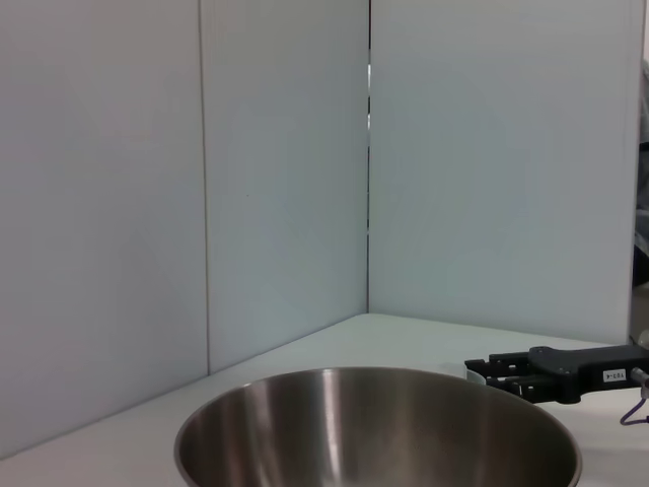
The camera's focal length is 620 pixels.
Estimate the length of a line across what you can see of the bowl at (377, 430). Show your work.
Actual size ≈ 21.9 cm
Edges: (182, 427), (564, 427)
Size in pixels = 564 - 182 = 382 px
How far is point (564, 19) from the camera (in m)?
0.855
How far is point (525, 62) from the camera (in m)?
0.886
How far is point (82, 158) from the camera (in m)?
0.557
